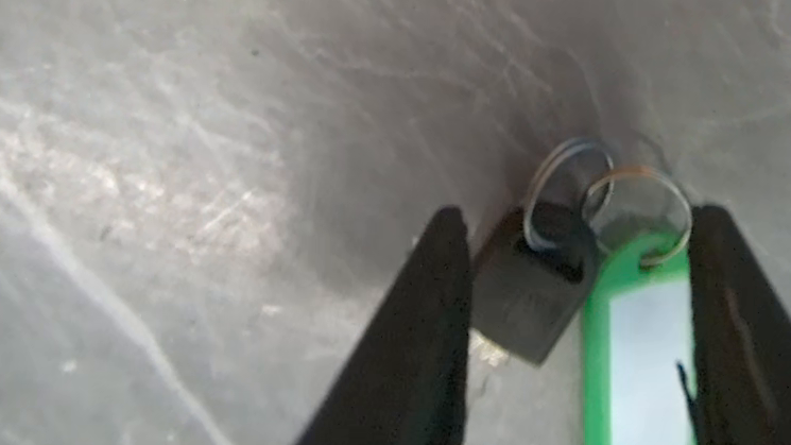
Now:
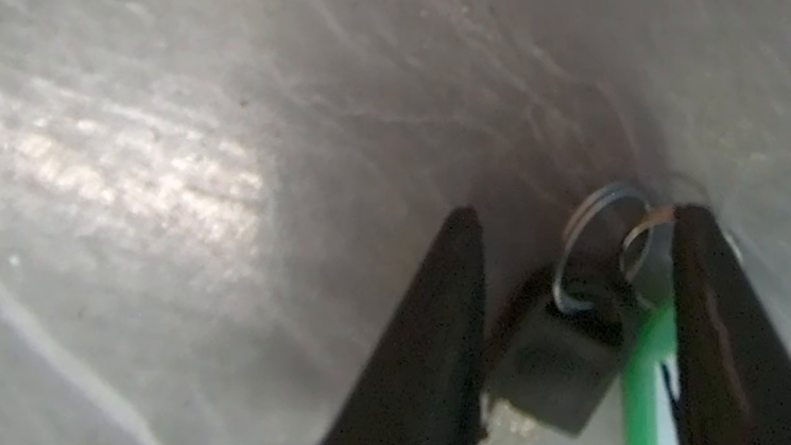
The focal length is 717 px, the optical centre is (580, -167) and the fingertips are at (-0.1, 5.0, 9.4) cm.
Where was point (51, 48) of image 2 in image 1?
out of view
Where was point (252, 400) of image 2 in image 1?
[250, 322]
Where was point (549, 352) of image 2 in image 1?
[517, 284]
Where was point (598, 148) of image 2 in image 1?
[566, 107]
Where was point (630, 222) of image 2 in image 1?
[593, 175]
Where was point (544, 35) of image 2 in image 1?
[521, 4]
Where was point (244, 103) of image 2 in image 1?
[256, 53]
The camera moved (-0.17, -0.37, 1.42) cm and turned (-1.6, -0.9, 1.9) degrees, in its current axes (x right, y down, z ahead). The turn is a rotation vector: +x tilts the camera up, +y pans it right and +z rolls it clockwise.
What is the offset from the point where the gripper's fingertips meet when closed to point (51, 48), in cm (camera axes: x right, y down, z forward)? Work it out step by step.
In image 1: out of view, so can't triangulate
Depth ≈ 8.8 cm
Right of the camera = (x − centre x) × depth ÷ focal length = (51 − 580) × 8.8 ÷ 717 = -6.5 cm
Down from the camera = (y − centre y) × depth ÷ focal length = (48 − (-167)) × 8.8 ÷ 717 = 2.6 cm
Offset = (right, down, depth) − fingertips = (-6.5, 2.6, 8.8) − (-0.1, 5.0, 9.4) = (-6.4, -2.4, -0.6) cm
Between the fingers? no
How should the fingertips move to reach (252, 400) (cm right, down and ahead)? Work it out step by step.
In image 1: (250, 322)
Lens distortion: small
Corrected for the turn = (250, 322) rotated by (1.6, 0.9, -1.9) degrees = (285, 300)
Disparity in y = 300 − 400 = -100 px
Pixels from centre = 300 − (-167) = 467 px
Depth = (focal length × move down − pixels from centre × move ahead) ÷ disparity = (717 × (-0.37) − 467 × 1.42) ÷ (-100) = (-265.29 − 663.14) ÷ (-100) = -928.43 ÷ (-100) = 9.3 cm
Right of the camera ≈ -4.2 cm
Down from the camera ≈ 6.9 cm
Offset = (right, down, depth) − fingertips = (-4.2, 6.9, 9.3) − (-0.1, 5.0, 9.4) = (-4.1, 1.9, -0.1) cm
Between the fingers? maybe
